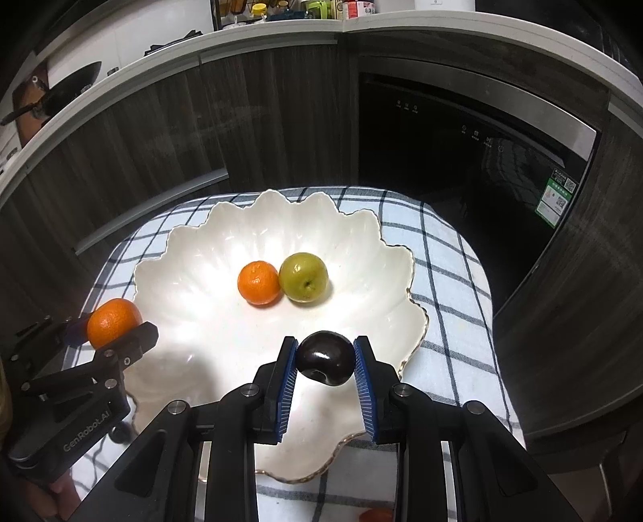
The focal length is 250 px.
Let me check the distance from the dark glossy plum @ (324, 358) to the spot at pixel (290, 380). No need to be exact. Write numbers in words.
two centimetres
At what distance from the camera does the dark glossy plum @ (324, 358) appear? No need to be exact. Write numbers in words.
eleven centimetres
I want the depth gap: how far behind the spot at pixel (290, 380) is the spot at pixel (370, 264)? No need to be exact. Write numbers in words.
fourteen centimetres
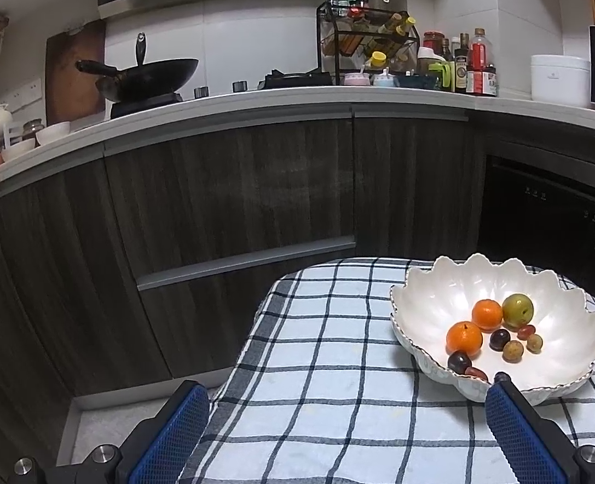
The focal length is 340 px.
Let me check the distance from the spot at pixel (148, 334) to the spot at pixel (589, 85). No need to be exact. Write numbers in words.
one hundred forty-one centimetres
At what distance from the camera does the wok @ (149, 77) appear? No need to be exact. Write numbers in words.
seventy-eight centimetres
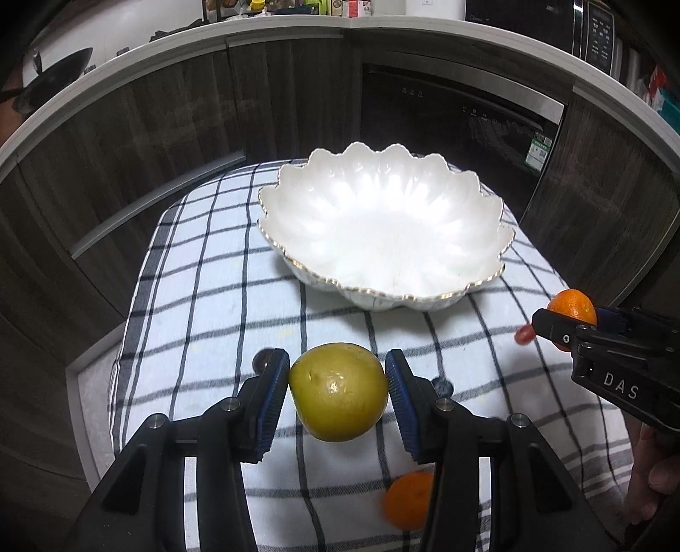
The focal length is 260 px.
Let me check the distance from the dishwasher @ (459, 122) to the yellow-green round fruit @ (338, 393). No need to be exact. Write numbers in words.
sixty-seven centimetres
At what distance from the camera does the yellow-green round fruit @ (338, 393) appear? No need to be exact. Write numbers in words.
nine centimetres
